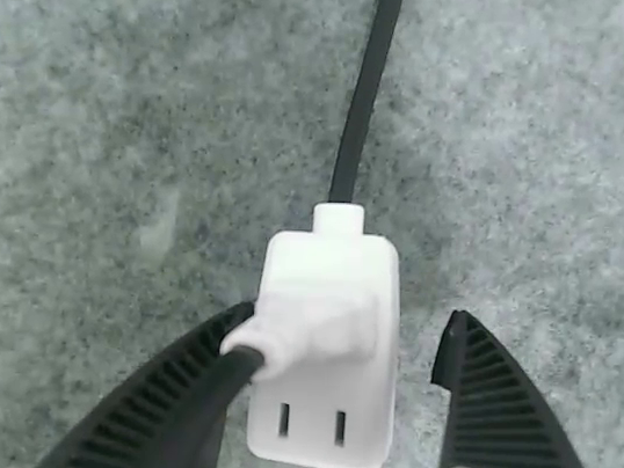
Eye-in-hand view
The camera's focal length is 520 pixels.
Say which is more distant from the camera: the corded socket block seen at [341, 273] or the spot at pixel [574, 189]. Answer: The spot at pixel [574, 189].
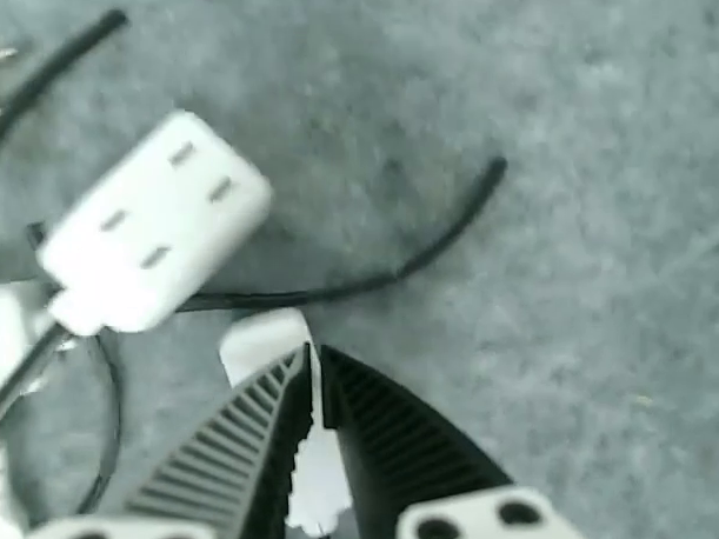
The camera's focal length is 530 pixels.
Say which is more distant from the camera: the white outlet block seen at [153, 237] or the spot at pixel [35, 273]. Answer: The spot at pixel [35, 273].
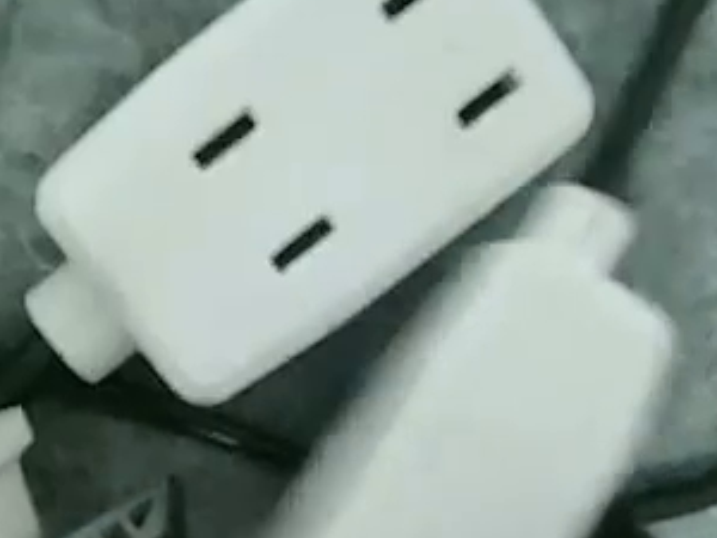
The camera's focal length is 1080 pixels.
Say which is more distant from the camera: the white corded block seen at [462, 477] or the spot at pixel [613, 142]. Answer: The spot at pixel [613, 142].
